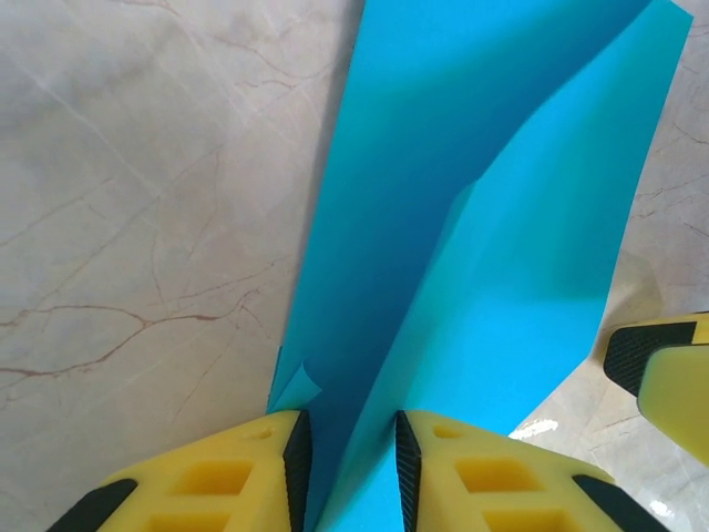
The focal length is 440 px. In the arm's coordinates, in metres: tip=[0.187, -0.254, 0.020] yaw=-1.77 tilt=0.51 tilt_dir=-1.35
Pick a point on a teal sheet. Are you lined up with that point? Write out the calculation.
Teal sheet: at (495, 122)
Going straight down, the gripper lands at: (352, 432)
Error right in the image ~ 0.032 m
Error up in the image ~ 0.064 m
Image right, in the arm's axes = (cos(yaw), sin(yaw)) = (cos(-1.77), sin(-1.77)) = (-0.198, -0.980)
Image up, in the arm's axes = (-sin(yaw), cos(yaw)) = (0.980, -0.198)
Move = error right * image right + error up * image up = 0.032 * (-0.198, -0.980) + 0.064 * (0.980, -0.198) = (0.056, -0.044) m
New position = tip + move = (0.187, -0.254) + (0.056, -0.044) = (0.243, -0.298) m
Length of the move = sqrt(0.056**2 + (-0.044)**2) = 0.071 m
Lined up (within 0.02 m)? 0.071 >= 0.02, so no
